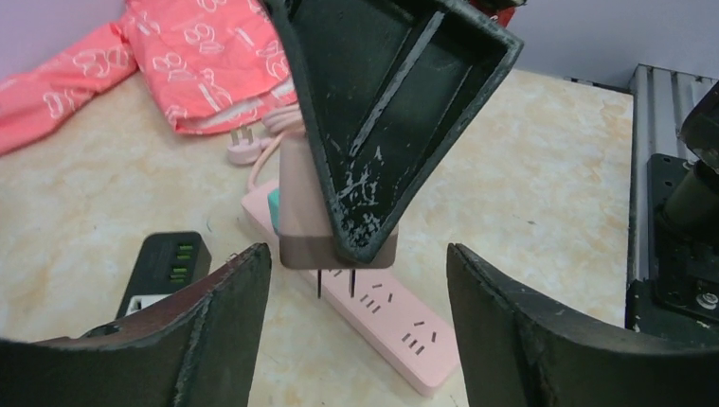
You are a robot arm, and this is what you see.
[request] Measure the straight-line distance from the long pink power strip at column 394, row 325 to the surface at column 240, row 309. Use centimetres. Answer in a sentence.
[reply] The distance of the long pink power strip at column 394, row 325 from the surface at column 240, row 309 is about 20.0 centimetres.
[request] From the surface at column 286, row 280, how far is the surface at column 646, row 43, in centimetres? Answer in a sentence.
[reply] As the crow flies, the surface at column 286, row 280 to the surface at column 646, row 43 is 58.8 centimetres.
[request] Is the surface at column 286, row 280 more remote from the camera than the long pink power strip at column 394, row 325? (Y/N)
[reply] Y
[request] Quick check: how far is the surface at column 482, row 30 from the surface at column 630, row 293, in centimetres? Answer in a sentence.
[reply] The surface at column 482, row 30 and the surface at column 630, row 293 sit about 33.3 centimetres from each other.
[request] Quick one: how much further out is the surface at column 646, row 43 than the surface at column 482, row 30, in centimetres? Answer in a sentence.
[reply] The surface at column 646, row 43 is more remote from the camera than the surface at column 482, row 30 by 46.1 centimetres.
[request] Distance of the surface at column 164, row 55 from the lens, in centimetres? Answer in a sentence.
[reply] From the lens, the surface at column 164, row 55 is about 51.3 centimetres away.
